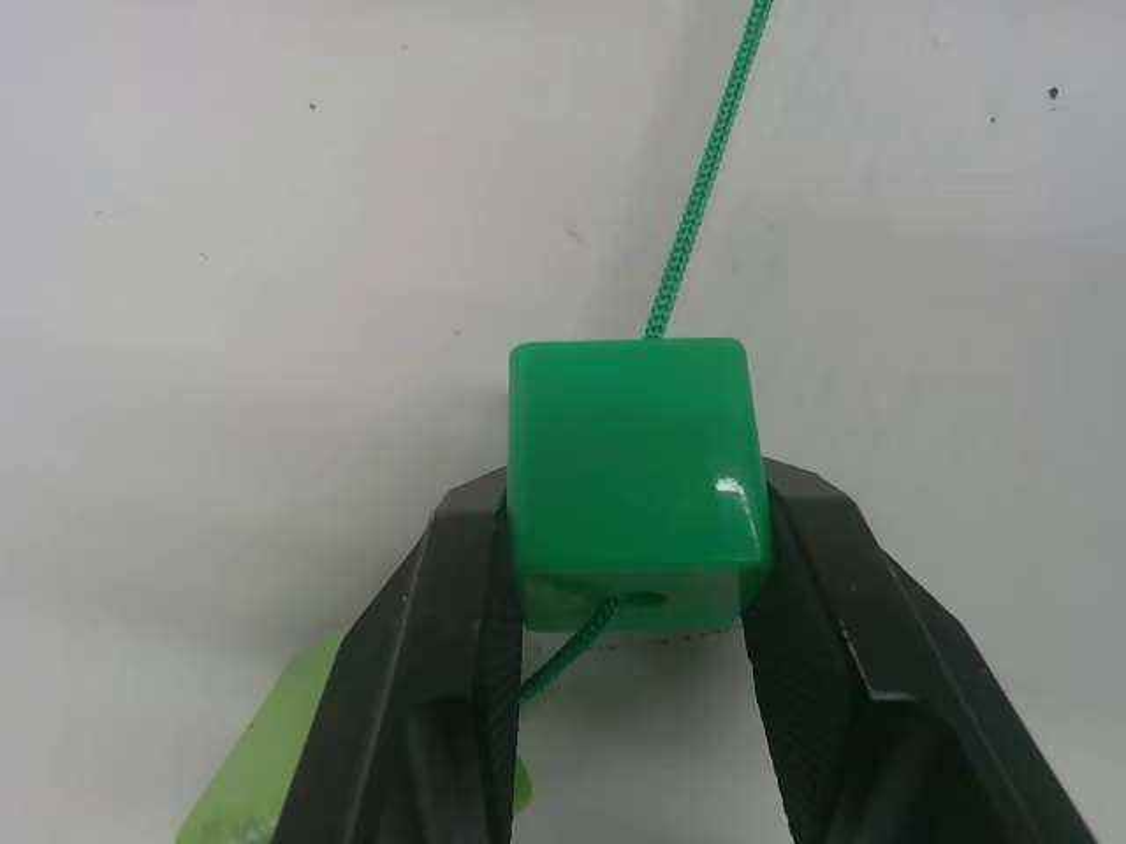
Q1. Set the gripper width for the block at (x=637, y=473): how wide is it?
A) 54mm
B) 28mm
A1. B

Q2. Give the depth of the block at (x=637, y=473) relative to the camera.
A) 75mm
B) 39mm
A2. A

